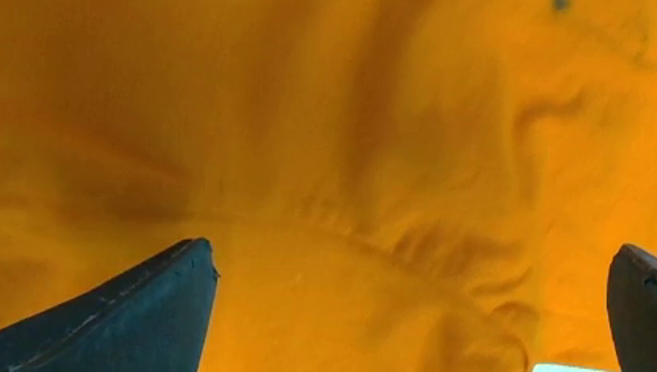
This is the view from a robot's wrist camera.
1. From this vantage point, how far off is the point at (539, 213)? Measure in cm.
21.3 cm
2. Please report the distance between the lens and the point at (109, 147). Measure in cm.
15.5 cm
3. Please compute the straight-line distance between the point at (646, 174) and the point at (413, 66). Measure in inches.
4.2 in
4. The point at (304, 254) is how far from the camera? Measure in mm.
185 mm
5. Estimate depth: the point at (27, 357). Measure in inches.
3.6 in
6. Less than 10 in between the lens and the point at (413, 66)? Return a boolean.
true
